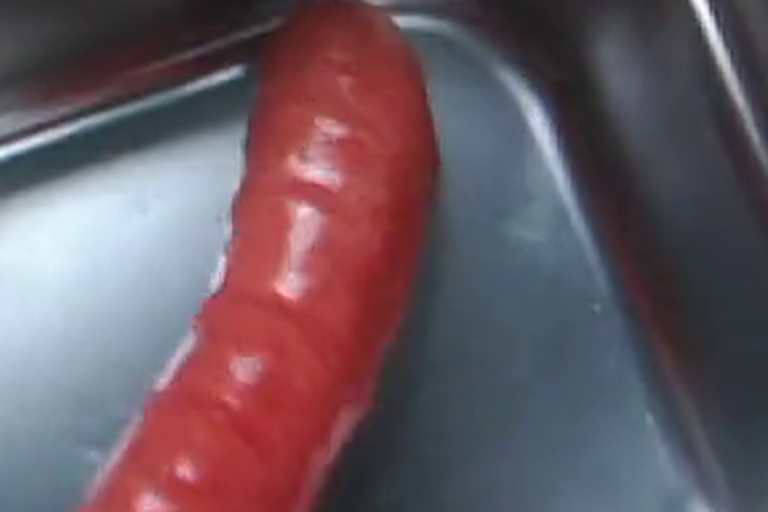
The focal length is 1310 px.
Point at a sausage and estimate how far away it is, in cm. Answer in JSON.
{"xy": [270, 334], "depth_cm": 16.7}
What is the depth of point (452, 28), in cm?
19.7
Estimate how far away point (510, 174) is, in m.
0.197
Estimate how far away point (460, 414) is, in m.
0.195
